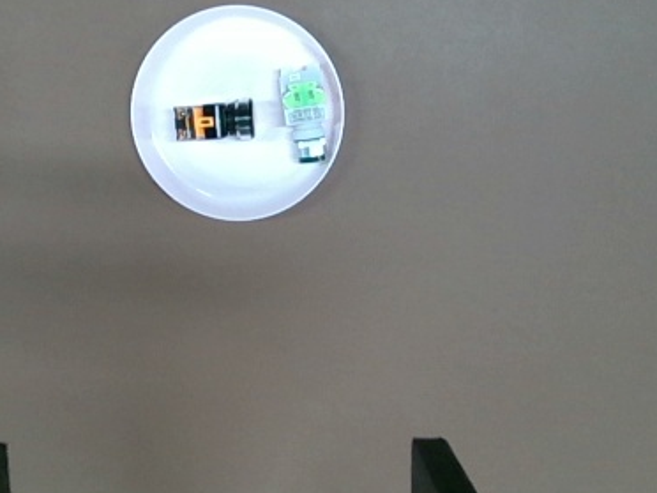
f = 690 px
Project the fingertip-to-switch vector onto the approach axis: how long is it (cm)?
approx. 42.1 cm
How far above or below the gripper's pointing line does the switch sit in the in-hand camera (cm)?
8.3 cm up
